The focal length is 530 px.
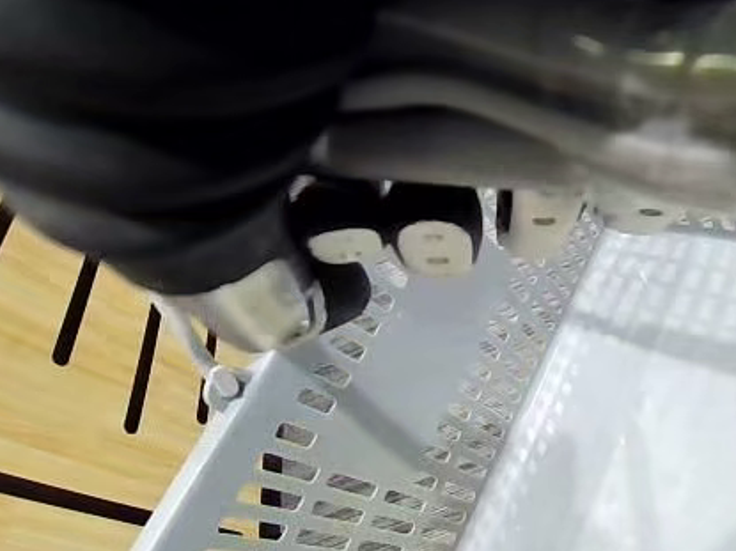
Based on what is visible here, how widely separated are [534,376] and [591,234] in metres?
0.10

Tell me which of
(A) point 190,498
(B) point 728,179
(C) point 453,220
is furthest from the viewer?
(A) point 190,498

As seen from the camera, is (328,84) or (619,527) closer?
(328,84)

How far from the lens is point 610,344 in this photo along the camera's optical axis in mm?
316

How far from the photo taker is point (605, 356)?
315mm

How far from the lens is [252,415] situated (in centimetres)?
21.6

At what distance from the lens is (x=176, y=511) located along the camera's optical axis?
0.21 metres

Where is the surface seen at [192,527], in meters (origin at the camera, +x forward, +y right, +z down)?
(0.212, -0.064, 0.094)

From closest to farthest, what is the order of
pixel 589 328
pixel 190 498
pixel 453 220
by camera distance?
pixel 453 220 < pixel 190 498 < pixel 589 328

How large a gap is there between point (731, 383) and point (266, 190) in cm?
29.0

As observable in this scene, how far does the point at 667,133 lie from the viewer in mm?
56

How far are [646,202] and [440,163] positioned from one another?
0.091 ft

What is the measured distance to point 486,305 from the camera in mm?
296

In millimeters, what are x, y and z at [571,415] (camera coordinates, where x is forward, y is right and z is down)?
(307, 121, 83)

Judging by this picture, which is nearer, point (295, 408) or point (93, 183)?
point (93, 183)

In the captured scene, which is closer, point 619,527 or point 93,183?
point 93,183

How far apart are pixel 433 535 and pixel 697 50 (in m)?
0.29

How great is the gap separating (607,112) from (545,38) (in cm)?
1.1

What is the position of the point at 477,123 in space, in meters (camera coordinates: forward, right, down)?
(0.067, 0.014, -0.020)

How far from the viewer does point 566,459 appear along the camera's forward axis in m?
0.29

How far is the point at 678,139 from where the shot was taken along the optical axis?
5.6 cm

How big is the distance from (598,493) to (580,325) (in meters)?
0.10

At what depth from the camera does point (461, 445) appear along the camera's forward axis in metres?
0.30
